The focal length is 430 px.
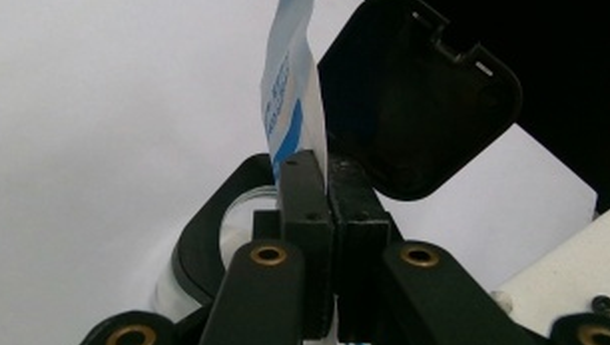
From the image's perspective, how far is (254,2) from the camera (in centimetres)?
37.8

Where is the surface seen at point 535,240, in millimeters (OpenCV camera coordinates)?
(191, 57, 372)

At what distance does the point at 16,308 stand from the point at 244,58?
0.751ft

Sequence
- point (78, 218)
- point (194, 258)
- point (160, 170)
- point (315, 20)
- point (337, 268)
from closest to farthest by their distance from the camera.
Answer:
point (337, 268)
point (194, 258)
point (78, 218)
point (160, 170)
point (315, 20)

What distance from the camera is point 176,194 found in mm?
256

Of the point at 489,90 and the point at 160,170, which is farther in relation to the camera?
the point at 160,170

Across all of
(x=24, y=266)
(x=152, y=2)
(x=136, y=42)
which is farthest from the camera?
(x=152, y=2)

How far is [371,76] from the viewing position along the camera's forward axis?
17.8 cm

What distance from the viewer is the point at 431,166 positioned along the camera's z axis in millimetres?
185

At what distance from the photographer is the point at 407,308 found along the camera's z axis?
6.8cm

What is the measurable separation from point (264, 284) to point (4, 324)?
0.183 m

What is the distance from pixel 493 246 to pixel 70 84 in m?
0.326

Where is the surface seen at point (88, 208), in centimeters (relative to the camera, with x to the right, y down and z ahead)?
(-11.9, 2.0, 22.9)

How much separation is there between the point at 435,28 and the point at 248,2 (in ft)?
0.825

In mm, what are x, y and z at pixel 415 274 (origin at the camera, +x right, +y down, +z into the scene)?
(18, 17, 74)

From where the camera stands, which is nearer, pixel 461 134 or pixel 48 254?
pixel 461 134

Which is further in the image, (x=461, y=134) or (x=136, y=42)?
(x=136, y=42)

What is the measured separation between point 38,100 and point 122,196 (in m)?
0.079

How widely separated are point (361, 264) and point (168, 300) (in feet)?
0.518

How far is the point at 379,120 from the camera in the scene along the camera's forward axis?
0.185 m

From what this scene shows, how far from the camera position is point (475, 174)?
38.2 cm

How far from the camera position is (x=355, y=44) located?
0.174 meters

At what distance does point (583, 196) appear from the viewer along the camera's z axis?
1.428ft
